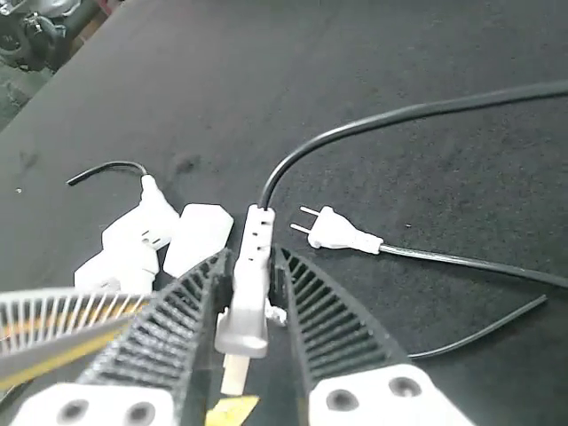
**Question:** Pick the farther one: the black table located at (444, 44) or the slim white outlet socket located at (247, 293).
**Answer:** the black table

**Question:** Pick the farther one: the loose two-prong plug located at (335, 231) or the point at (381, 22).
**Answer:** the point at (381, 22)

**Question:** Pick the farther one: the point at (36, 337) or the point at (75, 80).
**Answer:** the point at (75, 80)

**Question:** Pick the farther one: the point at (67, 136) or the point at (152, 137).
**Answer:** the point at (67, 136)

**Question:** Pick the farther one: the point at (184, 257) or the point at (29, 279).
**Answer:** the point at (29, 279)

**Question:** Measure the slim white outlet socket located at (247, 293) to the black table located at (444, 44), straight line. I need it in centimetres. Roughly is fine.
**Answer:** approximately 26 centimeters

